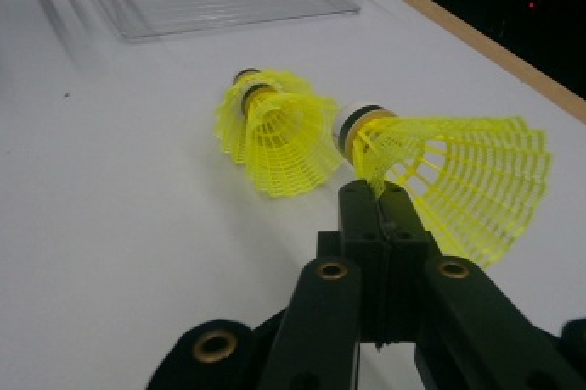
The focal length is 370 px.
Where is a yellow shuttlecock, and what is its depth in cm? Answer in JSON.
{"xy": [284, 148], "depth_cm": 23.8}
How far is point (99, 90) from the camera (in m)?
0.25
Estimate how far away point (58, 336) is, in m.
0.15
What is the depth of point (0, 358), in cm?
14.0
